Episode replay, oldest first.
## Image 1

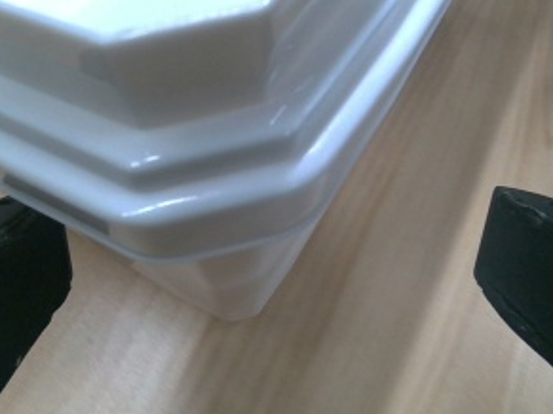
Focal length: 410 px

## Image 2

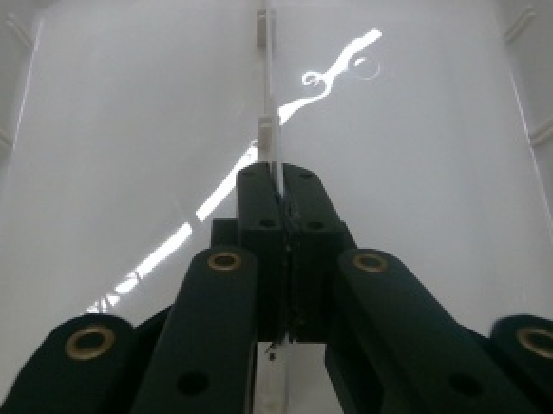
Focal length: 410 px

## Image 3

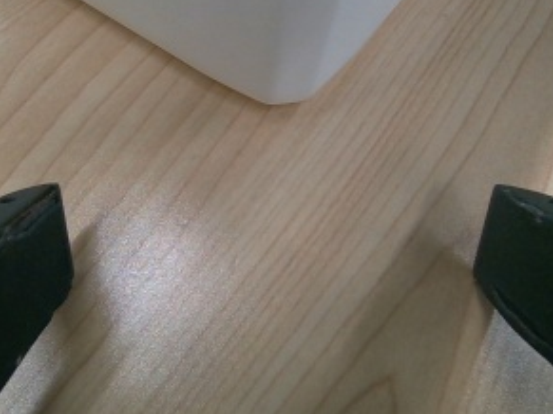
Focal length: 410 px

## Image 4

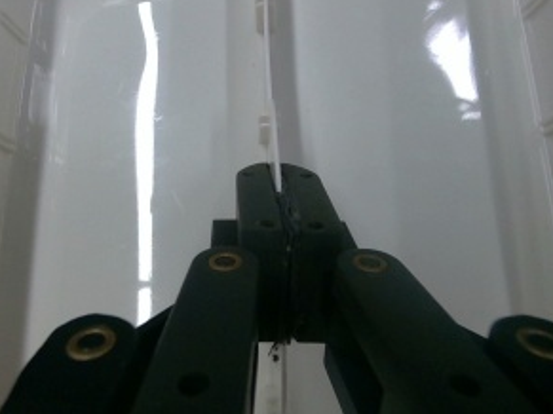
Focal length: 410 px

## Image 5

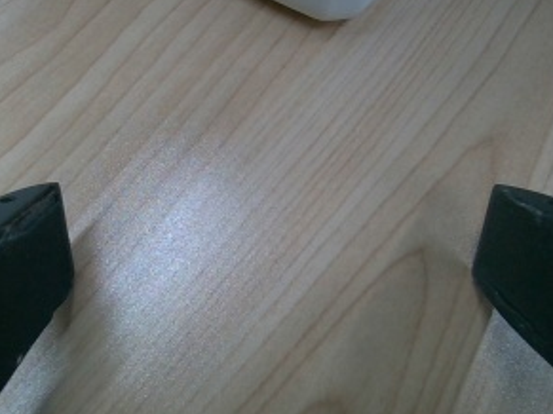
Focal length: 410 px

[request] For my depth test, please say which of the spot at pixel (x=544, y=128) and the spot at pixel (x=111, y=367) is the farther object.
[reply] spot at pixel (x=544, y=128)
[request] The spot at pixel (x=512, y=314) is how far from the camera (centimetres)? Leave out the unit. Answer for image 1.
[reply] 8.1
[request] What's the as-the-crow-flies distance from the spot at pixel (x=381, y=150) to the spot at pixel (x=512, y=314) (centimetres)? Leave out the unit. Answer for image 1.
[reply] 12.7
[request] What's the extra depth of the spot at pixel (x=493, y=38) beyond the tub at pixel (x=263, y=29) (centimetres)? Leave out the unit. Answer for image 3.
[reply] 4.4
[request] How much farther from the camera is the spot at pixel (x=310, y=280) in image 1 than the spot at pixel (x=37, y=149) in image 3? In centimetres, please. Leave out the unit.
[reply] 6.6
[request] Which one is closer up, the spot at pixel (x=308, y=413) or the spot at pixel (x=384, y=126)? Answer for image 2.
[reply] spot at pixel (x=308, y=413)
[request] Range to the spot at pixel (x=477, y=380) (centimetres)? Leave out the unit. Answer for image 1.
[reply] 15.8
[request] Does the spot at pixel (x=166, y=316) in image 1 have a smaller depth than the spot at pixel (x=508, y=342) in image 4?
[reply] No.
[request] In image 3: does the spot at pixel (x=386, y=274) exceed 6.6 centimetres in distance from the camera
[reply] Yes.
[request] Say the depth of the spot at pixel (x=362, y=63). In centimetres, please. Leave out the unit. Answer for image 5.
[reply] 12.6
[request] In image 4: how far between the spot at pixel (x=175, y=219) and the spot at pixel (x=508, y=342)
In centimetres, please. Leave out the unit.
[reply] 14.6
